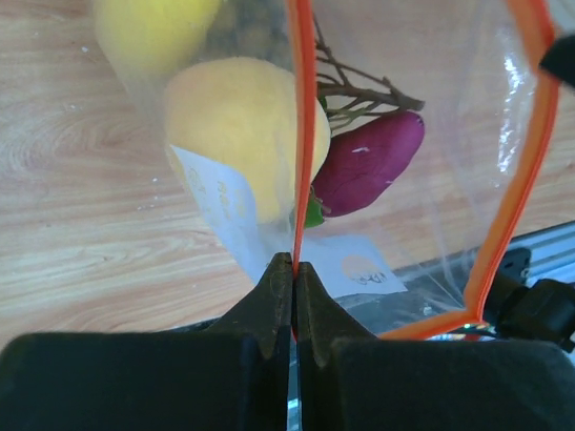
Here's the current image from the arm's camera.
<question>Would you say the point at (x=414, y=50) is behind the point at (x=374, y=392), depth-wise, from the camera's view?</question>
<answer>Yes.</answer>
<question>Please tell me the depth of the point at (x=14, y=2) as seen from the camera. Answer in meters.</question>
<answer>Roughly 0.259 meters from the viewpoint.</answer>
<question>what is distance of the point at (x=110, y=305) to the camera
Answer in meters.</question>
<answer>The depth is 0.342 meters.</answer>
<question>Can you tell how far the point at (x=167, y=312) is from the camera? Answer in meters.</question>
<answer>The point at (x=167, y=312) sits about 0.365 meters away.</answer>
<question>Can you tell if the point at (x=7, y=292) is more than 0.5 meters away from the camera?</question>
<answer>No.</answer>
